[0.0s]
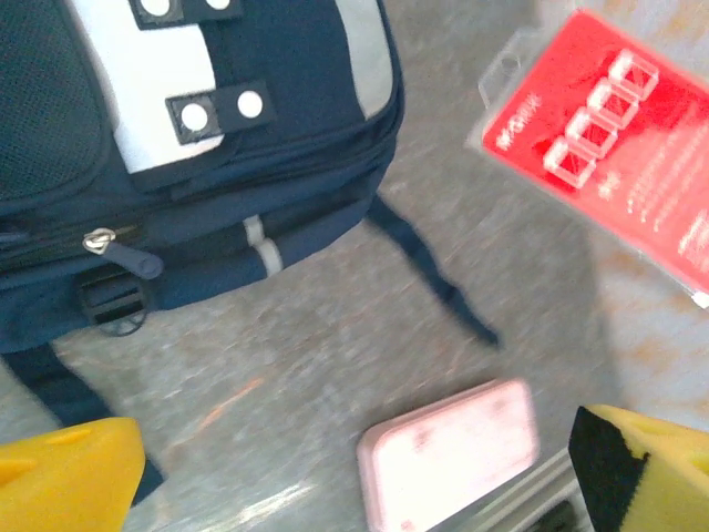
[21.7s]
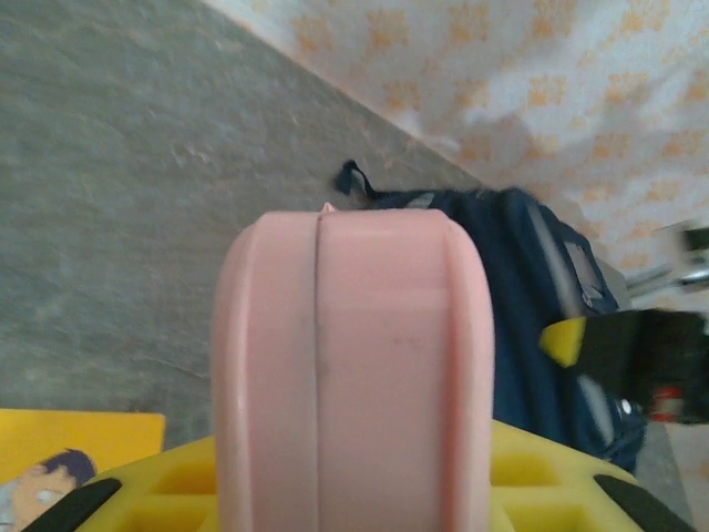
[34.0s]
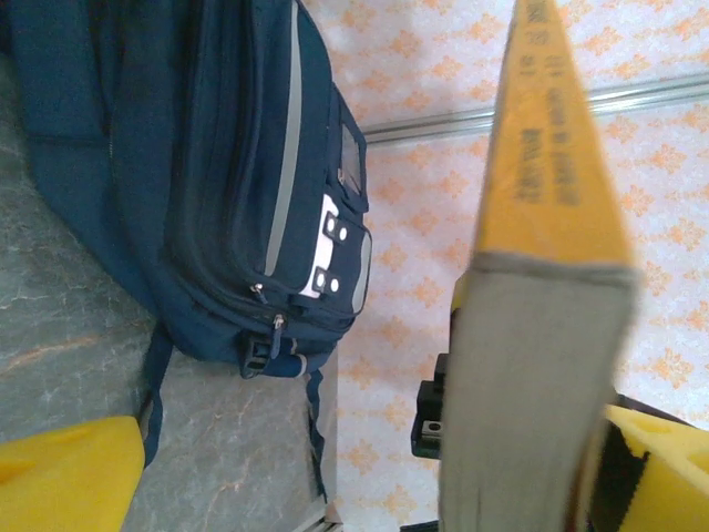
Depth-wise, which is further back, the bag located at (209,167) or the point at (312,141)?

point at (312,141)

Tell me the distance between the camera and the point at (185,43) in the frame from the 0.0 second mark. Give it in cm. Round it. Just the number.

24

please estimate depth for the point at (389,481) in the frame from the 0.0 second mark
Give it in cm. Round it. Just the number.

34

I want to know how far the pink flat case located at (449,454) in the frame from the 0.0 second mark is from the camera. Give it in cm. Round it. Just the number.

38

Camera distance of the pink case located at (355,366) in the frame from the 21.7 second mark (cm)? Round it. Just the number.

5

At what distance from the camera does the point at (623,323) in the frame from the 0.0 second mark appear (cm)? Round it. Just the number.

64

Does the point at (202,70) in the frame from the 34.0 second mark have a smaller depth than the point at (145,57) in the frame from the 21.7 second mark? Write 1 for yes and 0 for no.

1

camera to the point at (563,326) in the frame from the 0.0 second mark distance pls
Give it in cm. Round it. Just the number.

56

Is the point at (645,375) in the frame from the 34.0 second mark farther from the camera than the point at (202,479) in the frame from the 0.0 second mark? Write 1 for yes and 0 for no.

1

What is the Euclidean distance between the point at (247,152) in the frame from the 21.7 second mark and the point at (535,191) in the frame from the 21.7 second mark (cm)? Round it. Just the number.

49

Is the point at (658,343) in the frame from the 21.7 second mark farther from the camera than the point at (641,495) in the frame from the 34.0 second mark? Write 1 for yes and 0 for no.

1

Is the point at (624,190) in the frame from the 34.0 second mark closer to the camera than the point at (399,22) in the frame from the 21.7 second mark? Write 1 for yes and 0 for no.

0

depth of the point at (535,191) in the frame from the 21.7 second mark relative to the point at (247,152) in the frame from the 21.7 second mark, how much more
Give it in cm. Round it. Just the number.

26

